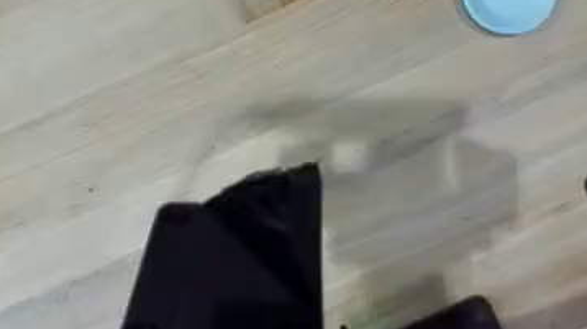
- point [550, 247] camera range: 0.497m.
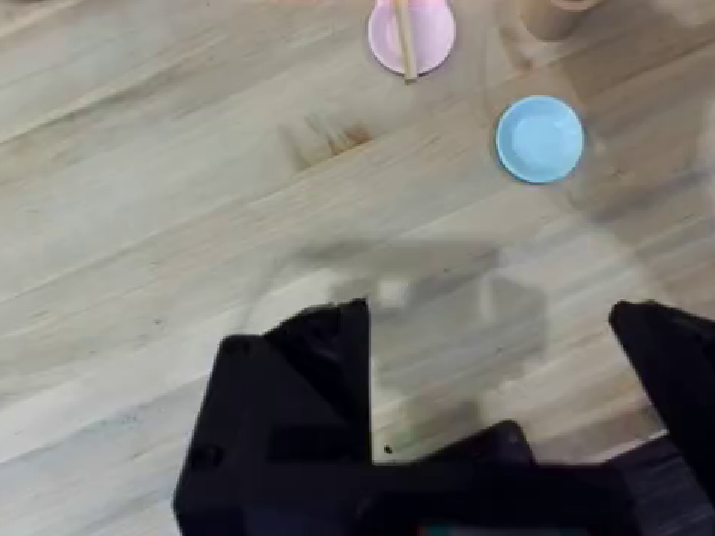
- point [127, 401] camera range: 0.507m.
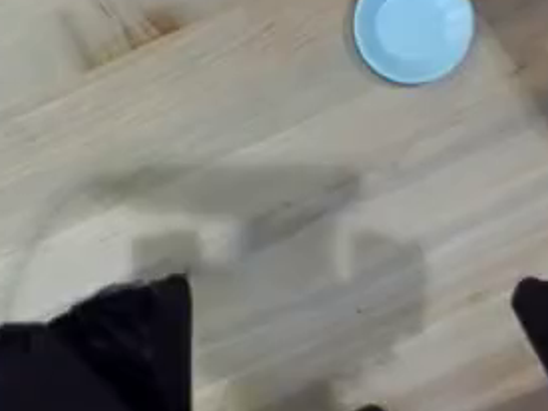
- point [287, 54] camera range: 0.502m.
